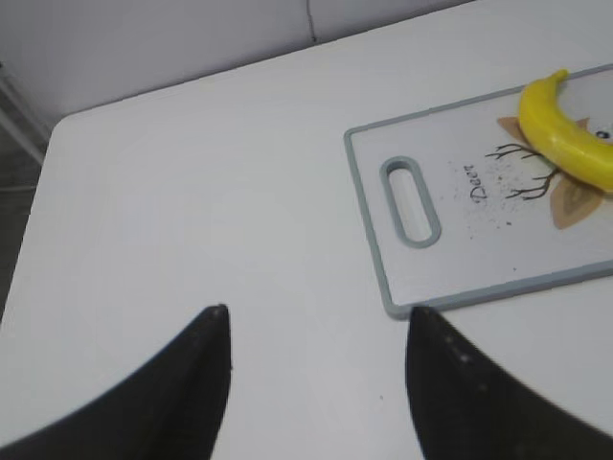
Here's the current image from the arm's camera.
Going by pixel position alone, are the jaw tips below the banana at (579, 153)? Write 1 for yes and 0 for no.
1

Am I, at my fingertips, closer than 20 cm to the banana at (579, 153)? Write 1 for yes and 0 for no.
0

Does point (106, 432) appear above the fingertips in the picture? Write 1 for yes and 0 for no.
0

